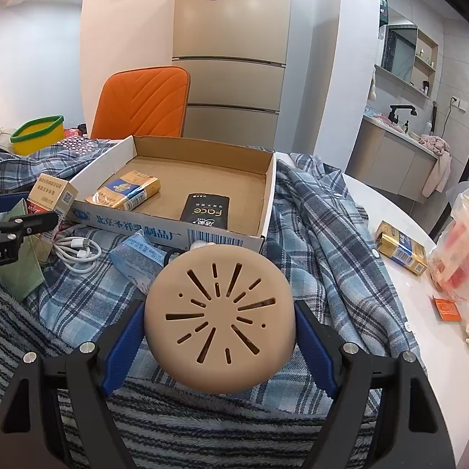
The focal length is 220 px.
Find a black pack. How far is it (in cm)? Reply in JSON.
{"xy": [206, 211], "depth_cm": 22.3}
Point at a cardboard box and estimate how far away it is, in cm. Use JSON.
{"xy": [270, 202], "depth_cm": 20.9}
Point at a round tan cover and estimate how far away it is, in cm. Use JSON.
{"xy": [219, 321], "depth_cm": 10.3}
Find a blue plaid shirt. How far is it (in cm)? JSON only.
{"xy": [320, 224], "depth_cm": 22.9}
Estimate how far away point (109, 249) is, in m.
0.207
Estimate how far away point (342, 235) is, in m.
0.208
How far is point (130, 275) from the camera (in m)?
0.178
